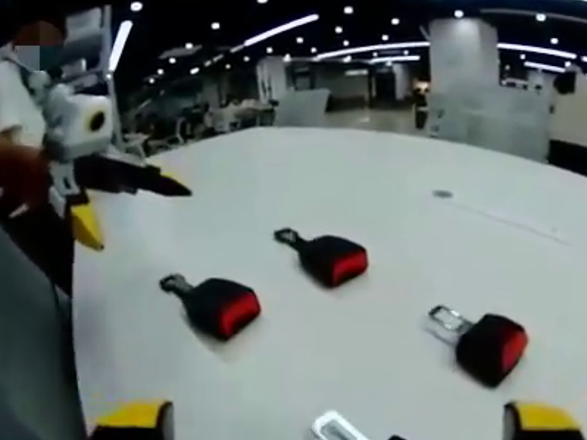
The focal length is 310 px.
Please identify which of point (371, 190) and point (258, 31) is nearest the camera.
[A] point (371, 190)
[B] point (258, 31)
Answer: A
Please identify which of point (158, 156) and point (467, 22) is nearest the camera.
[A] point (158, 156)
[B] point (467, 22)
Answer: A
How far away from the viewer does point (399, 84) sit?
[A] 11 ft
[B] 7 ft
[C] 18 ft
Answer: C
